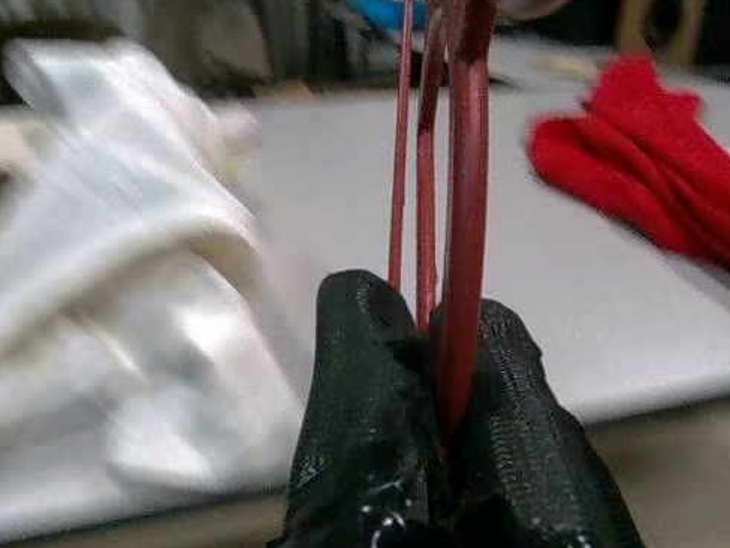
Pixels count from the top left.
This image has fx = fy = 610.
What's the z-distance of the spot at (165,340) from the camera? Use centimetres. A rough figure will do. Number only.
24
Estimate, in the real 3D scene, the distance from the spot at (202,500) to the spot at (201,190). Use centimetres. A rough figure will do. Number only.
13
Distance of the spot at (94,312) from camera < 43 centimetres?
Yes.
